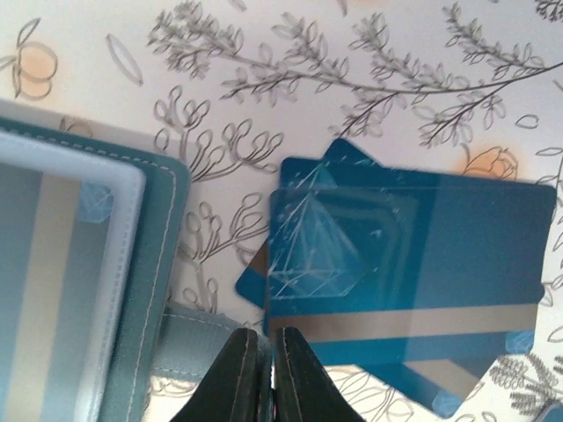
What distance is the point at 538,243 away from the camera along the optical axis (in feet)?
0.397

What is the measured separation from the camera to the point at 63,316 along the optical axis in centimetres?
9.0

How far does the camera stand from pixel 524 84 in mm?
113

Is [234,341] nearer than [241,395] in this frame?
No

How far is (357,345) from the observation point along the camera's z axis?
4.58 inches

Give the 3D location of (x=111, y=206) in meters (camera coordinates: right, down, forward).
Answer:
(-0.041, -0.001, 0.089)

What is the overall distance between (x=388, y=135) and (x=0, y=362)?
0.387 ft

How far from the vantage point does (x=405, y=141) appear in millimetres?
110

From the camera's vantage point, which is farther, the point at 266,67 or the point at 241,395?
the point at 266,67

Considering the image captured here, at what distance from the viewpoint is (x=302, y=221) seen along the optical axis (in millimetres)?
107

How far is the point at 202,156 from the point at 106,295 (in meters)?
0.043

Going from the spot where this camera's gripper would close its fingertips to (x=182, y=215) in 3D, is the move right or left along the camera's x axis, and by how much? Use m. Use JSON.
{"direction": "left", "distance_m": 0.024}

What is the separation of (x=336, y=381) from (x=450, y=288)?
0.046 metres

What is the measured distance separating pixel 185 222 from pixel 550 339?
12.4cm

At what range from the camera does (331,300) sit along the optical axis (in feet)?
0.369

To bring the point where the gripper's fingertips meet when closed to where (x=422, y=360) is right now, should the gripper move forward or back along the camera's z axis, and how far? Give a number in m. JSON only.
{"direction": "forward", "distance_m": 0.026}

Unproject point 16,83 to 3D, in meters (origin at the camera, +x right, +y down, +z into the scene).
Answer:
(-0.067, -0.032, 0.092)

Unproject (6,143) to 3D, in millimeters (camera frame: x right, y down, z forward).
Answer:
(-64, -16, 84)

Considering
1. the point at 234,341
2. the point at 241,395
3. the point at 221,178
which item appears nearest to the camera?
the point at 241,395

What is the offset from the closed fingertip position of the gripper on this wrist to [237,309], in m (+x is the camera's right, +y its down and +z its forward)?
(-0.010, -0.006, 0.015)

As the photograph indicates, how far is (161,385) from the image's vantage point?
0.108 meters

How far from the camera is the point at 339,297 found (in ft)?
0.370

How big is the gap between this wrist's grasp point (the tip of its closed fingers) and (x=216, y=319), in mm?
22

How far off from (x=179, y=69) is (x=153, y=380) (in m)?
0.087

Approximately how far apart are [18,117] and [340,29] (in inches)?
3.45

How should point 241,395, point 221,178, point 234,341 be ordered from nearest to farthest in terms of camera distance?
1. point 241,395
2. point 234,341
3. point 221,178

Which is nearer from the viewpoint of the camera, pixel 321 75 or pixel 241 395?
pixel 241 395
